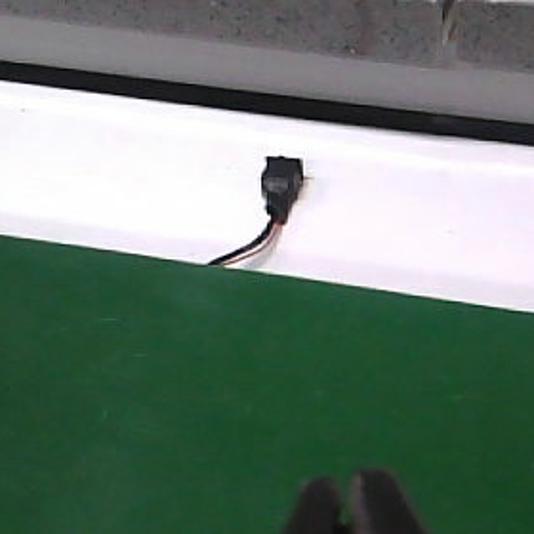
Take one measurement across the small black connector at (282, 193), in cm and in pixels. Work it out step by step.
Actual size ~ 3.7 cm
Opposite edges: (282, 157), (282, 224)
Size in pixels = 224 - 157 = 67 px
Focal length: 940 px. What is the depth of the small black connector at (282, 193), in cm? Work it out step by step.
Depth = focal length * actual size / size in pixels = 940 * 3.7 / 67 = 51.9 cm
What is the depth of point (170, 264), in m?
0.395
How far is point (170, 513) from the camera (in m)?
0.322
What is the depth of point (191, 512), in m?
0.322
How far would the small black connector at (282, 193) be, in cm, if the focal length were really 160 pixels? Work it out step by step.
Depth = focal length * actual size / size in pixels = 160 * 3.7 / 67 = 8.8 cm
